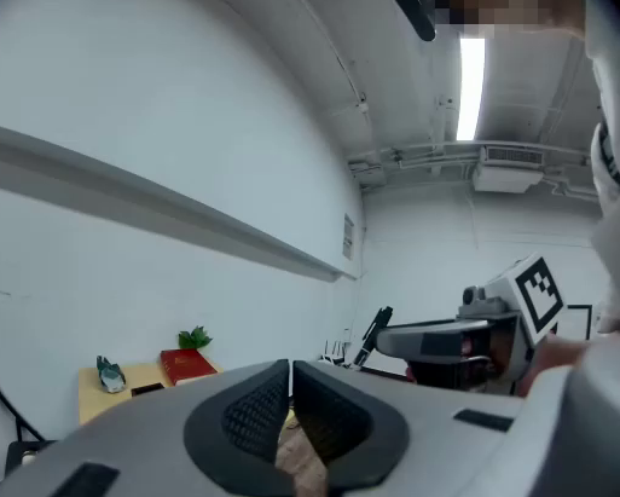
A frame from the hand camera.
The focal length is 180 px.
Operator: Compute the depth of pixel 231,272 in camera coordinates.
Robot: 104 cm
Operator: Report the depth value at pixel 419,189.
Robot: 304 cm
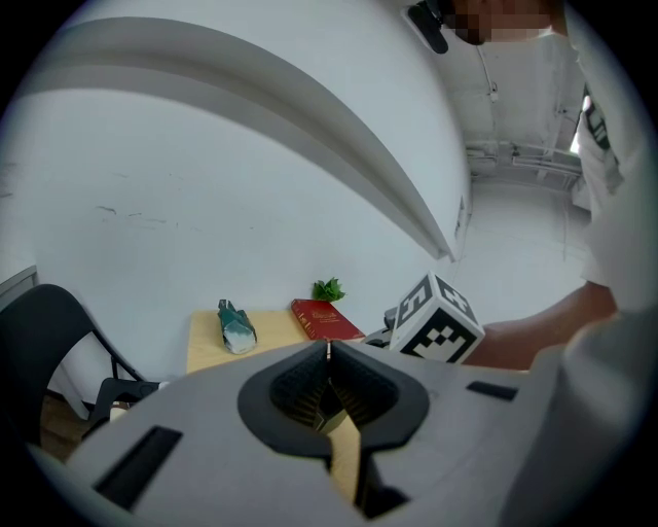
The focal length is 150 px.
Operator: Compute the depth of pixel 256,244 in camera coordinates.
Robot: 50 cm
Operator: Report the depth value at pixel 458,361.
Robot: 11 cm
